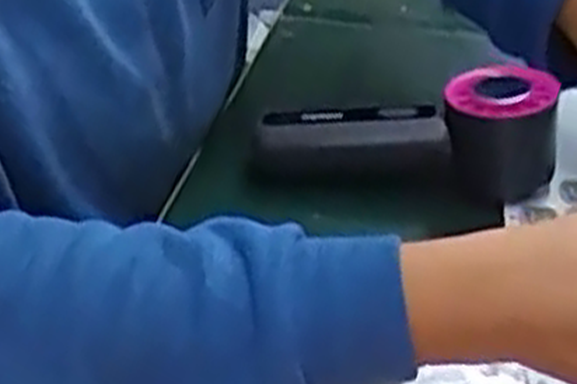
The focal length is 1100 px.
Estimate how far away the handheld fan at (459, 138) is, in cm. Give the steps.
Endpoints: (256, 123), (556, 158)
Actual size ≈ 15.6 cm
Size in pixels = √((556 - 256)² + (158 - 123)²) = 302 px
Distance from the camera = focal length · actual size / size in pixels = 1100 · 15.6 / 302 = 56.8 cm
